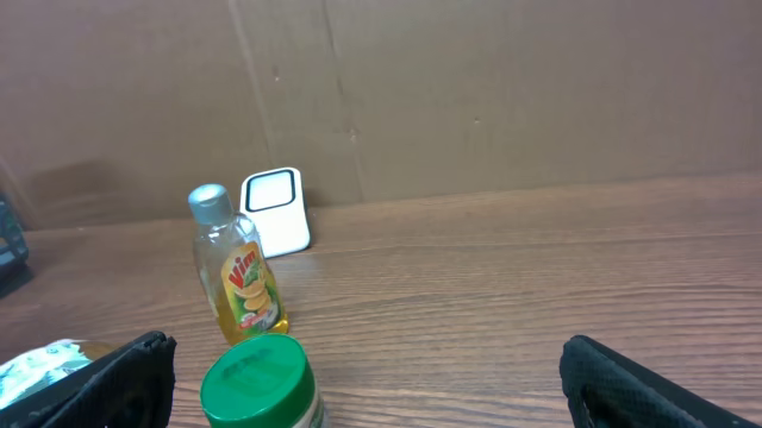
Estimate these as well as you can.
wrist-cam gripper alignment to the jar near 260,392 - left: 6.9 cm, down: 11.7 cm
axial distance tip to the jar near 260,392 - 8.7 cm
